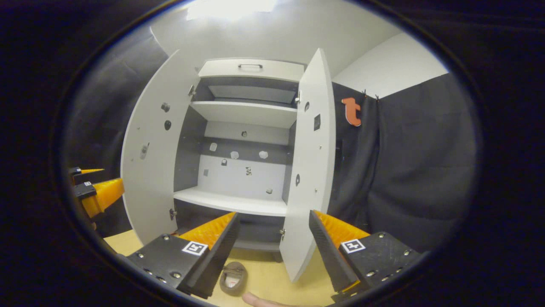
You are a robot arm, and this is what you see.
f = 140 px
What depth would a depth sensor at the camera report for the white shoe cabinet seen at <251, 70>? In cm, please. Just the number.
51.1
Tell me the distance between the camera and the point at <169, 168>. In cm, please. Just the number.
42.0
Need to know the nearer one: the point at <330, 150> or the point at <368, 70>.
point at <330, 150>
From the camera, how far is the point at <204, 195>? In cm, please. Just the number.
57.2
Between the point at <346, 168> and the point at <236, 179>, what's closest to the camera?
point at <236, 179>
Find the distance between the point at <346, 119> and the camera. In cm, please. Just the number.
90.0
